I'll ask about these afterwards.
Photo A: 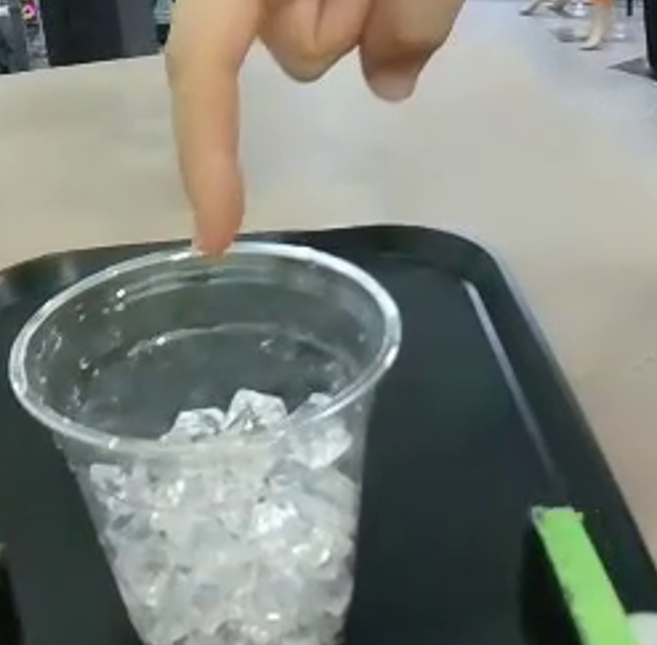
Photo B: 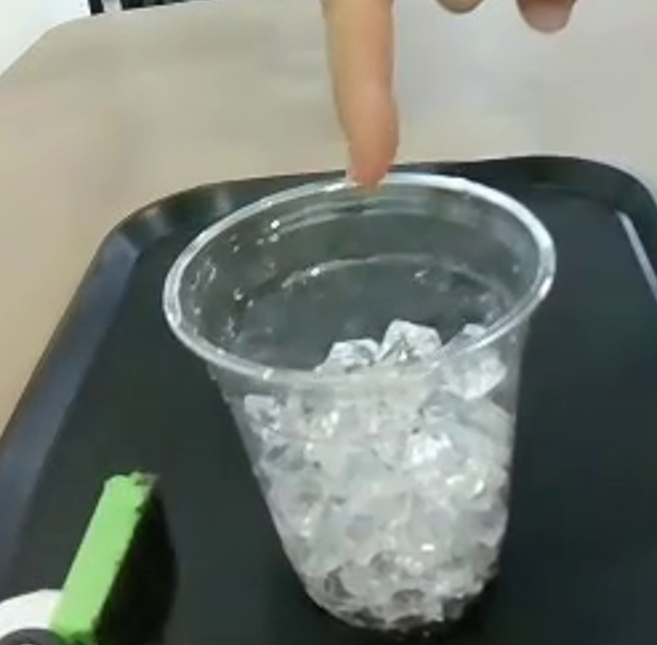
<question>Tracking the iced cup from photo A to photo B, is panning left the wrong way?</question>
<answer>Yes</answer>
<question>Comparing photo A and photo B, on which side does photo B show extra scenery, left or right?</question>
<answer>Left</answer>
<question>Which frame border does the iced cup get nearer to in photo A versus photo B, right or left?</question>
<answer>Left</answer>
